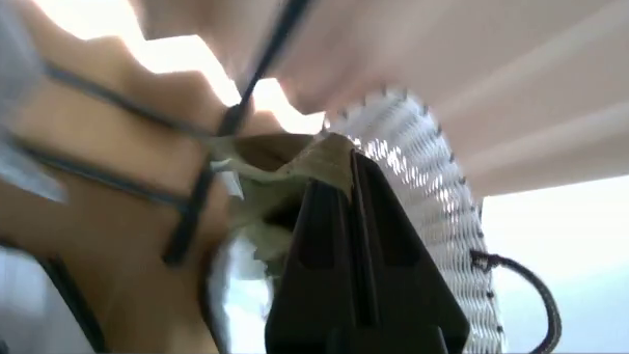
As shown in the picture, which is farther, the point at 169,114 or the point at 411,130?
the point at 169,114

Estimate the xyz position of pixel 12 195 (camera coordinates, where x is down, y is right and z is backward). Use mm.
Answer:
(33, -526, -582)

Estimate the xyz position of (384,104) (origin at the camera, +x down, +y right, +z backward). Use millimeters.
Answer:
(-95, 92, -436)

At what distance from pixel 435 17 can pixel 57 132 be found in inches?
26.87

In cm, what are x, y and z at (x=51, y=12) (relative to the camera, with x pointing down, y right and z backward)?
(-31.2, -50.0, -63.3)

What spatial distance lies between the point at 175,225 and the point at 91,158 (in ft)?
0.660

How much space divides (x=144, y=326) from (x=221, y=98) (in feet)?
1.596

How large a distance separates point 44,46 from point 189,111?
0.279 m

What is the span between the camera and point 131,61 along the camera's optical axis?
26.80 inches

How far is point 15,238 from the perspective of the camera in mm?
579

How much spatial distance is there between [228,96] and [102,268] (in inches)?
16.75

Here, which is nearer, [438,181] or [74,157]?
[438,181]

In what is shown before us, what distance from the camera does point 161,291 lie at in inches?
25.74

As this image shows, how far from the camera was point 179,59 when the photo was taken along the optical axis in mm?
712

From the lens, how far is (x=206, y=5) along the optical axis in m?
0.573

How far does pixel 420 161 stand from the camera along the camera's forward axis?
459 mm

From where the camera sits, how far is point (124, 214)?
64.4 centimetres

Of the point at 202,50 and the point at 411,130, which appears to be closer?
the point at 411,130

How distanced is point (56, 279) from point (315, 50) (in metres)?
0.605

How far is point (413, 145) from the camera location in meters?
0.452

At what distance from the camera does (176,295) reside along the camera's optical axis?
0.664 m
